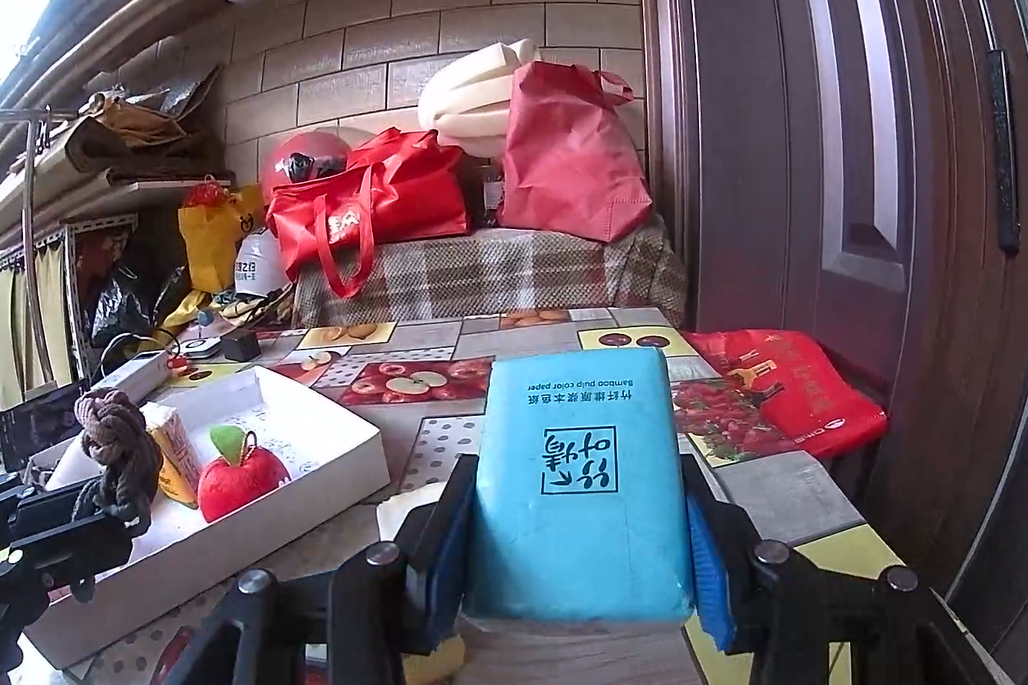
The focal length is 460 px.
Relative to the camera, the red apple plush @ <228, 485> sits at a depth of 206 mm.
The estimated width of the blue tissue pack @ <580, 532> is 47 mm.
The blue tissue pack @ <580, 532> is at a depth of 93 mm.
